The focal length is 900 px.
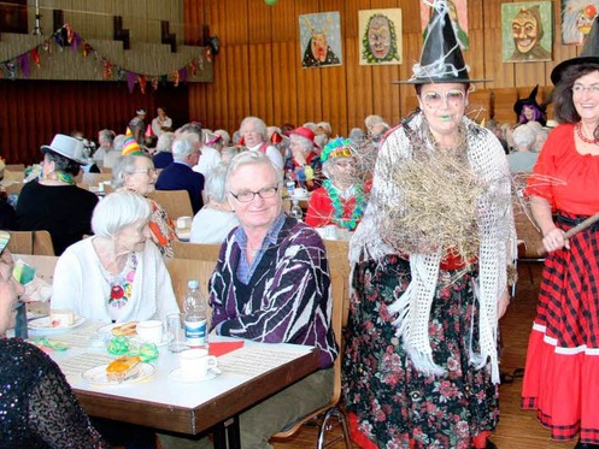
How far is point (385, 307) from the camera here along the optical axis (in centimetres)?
340

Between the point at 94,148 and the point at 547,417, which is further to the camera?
the point at 94,148

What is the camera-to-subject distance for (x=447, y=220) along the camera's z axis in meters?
3.09

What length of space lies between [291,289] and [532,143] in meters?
5.28

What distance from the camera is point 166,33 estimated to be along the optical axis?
15963mm

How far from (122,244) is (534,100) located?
10880 mm

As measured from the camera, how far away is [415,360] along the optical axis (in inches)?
132

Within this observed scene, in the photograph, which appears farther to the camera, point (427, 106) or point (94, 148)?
point (94, 148)

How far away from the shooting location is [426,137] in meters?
3.28

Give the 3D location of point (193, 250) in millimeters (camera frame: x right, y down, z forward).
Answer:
(-478, 119, 4052)

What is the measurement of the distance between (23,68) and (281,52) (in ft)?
17.3

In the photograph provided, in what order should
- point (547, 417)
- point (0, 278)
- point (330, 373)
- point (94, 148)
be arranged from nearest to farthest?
point (0, 278) < point (330, 373) < point (547, 417) < point (94, 148)

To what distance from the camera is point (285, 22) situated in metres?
16.8

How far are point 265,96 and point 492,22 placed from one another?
15.0 ft

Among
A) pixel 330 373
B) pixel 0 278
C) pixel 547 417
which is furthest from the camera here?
pixel 547 417

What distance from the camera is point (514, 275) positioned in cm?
359

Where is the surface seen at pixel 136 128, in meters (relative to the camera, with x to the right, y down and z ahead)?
(-2.18, -1.29, 12.02)

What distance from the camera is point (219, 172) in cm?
456

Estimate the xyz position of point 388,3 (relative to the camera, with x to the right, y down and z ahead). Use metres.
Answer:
(1.56, -3.88, 15.78)

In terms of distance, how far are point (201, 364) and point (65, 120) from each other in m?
13.6

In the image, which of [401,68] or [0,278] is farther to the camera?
[401,68]

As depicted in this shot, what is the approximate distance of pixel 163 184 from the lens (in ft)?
24.1

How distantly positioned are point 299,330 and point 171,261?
3.16ft
